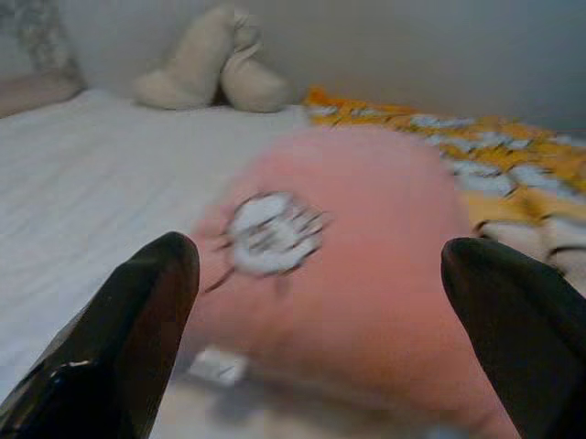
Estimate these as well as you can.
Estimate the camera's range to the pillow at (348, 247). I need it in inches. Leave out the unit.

9.9

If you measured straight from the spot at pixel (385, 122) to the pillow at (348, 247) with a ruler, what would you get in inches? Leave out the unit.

36.5

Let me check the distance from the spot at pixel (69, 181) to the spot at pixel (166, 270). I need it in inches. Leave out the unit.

24.7

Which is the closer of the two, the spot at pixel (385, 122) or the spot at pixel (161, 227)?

spot at pixel (161, 227)

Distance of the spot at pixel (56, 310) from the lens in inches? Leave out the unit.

13.1

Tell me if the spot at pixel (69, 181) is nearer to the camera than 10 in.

no

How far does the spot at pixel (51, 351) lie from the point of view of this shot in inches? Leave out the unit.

2.3

